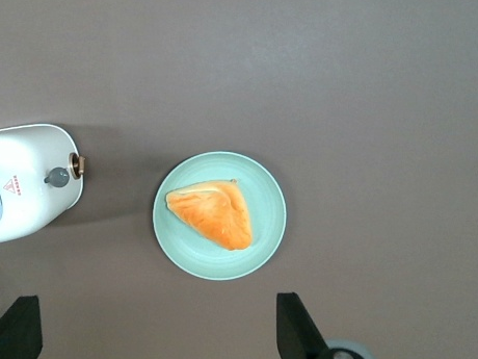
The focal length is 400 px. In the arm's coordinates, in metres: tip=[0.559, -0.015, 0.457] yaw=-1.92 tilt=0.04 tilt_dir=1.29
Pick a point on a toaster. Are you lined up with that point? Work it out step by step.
Toaster: at (33, 182)
Spot straight below the gripper: (195, 148)
Gap right in the picture ≈ -0.183 m
Gap up in the picture ≈ -0.018 m
Picture right, in the arm's axes = (cos(yaw), sin(yaw)) = (cos(-1.92), sin(-1.92)) = (-0.342, -0.940)
Picture up, in the arm's axes = (-sin(yaw), cos(yaw)) = (0.940, -0.342)
Move = gap right × picture right + gap up × picture up = -0.183 × (-0.342, -0.940) + (-0.018) × (0.940, -0.342) = (0.046, 0.178) m
Target = tip + move = (0.559, -0.015) + (0.046, 0.178) = (0.605, 0.163) m
Distance to move = √(0.046² + 0.178²) = 0.184 m
Lined up (within 0.02 m)? 0.184 ≥ 0.02, so no
